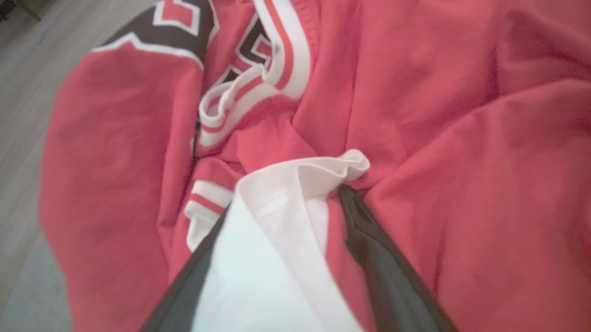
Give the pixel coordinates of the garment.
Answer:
(461, 138)

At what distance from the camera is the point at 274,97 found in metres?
0.099

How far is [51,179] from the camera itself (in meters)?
0.088

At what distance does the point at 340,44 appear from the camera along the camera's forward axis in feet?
0.308

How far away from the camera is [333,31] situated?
0.305 feet

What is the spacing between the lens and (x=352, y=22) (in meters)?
0.094

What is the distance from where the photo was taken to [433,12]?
0.084 meters

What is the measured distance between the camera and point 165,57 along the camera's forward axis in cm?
10.5

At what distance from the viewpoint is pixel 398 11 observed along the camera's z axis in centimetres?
8.8
